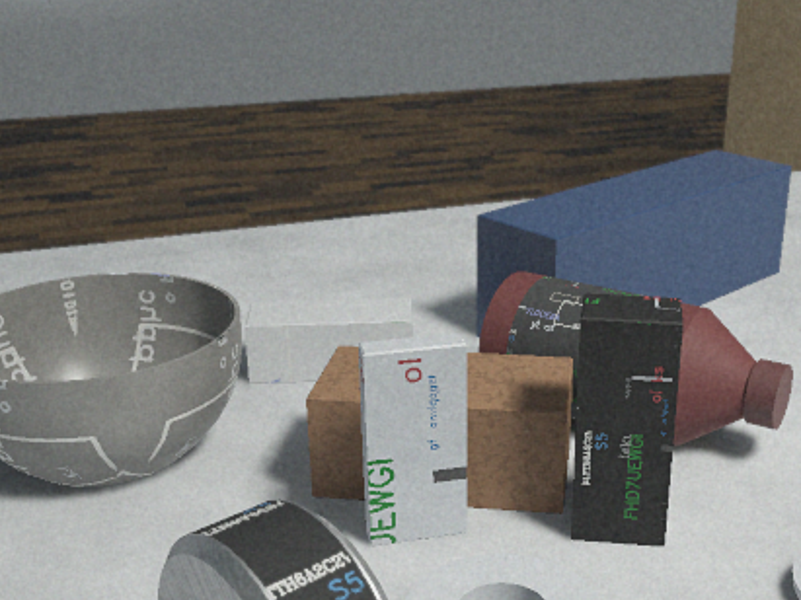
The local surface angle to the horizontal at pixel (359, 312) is 1 degree.
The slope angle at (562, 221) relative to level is 0 degrees.
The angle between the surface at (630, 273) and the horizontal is 90 degrees.
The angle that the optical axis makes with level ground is 21 degrees.
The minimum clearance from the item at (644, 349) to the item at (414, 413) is 4.2cm.
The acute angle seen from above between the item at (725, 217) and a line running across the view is 40 degrees.
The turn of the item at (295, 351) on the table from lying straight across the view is 1 degree.
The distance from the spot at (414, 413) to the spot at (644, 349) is 9.0cm.
